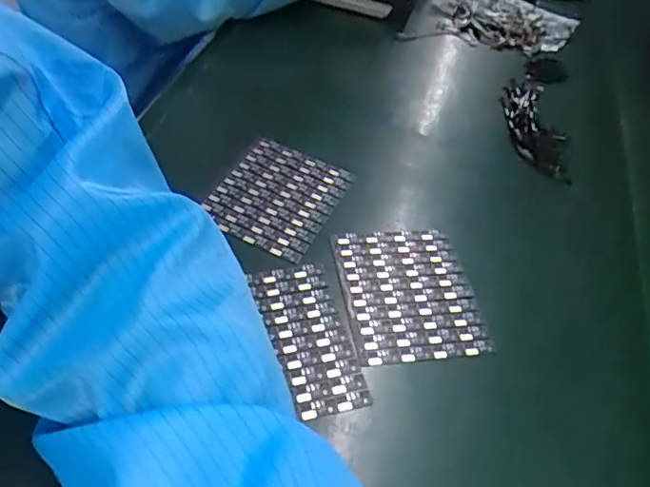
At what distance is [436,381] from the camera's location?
0.319m

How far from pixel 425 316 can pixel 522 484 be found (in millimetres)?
107

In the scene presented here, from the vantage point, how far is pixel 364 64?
64.6 centimetres

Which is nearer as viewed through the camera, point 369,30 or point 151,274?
point 151,274

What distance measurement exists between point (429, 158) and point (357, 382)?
0.232m

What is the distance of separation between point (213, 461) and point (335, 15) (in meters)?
0.599

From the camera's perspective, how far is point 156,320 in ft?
0.769

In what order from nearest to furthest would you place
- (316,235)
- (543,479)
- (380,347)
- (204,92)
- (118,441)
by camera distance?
(118,441) < (543,479) < (380,347) < (316,235) < (204,92)

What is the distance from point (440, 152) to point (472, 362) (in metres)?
0.201

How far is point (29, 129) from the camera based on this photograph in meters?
0.237

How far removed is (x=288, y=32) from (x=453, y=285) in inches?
17.56

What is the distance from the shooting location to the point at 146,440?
0.210 m

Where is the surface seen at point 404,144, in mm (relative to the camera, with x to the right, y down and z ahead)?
(72, -89, 502)

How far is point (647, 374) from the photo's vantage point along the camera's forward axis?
0.326 m

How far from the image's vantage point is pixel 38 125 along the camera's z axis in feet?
0.789

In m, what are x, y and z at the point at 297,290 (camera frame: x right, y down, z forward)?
(-0.017, 0.029, 0.348)

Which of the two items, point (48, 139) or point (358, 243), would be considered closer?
point (48, 139)

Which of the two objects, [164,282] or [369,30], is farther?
[369,30]

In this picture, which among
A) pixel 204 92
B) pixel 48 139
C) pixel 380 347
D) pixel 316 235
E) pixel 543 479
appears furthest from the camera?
pixel 204 92

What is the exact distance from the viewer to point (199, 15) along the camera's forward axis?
0.506 meters

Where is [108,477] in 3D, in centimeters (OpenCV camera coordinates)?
(-8.2, 8.8, 21.0)

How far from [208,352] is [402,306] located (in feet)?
0.492

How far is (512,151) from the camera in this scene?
0.476 metres
